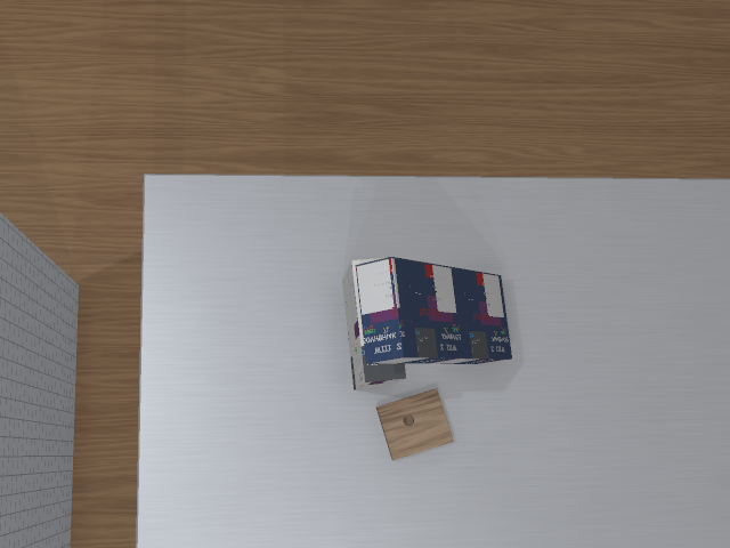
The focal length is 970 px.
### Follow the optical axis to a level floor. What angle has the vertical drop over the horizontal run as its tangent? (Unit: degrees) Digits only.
78

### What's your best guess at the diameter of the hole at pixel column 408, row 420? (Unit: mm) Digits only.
12

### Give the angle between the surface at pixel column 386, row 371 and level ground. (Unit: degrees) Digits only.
0

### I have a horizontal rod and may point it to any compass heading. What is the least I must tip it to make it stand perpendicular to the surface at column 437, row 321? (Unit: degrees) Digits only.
41

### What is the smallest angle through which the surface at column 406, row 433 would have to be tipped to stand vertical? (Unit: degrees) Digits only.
90

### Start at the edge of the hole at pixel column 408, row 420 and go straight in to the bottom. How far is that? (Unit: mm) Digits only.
8

